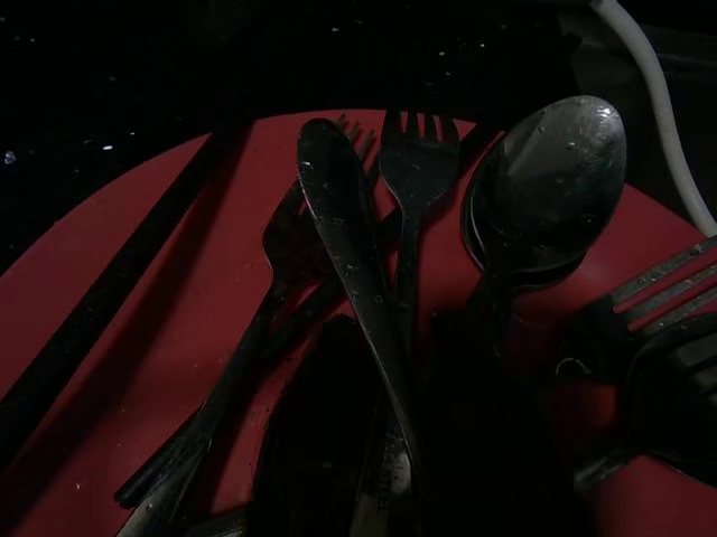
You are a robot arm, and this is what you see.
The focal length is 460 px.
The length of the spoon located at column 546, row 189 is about 60 mm.
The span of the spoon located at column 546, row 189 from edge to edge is 36 mm.
